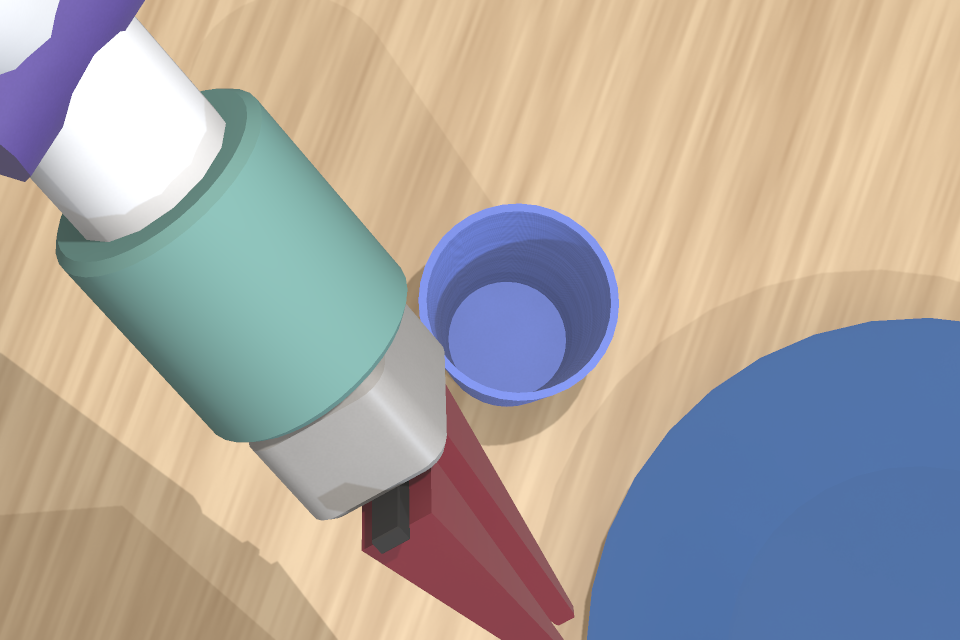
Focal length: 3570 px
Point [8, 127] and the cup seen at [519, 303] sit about 0.48 meters from each other.
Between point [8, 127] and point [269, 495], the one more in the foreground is point [8, 127].
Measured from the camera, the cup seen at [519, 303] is 1.42 meters away.
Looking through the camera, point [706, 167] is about 1.43 meters away.
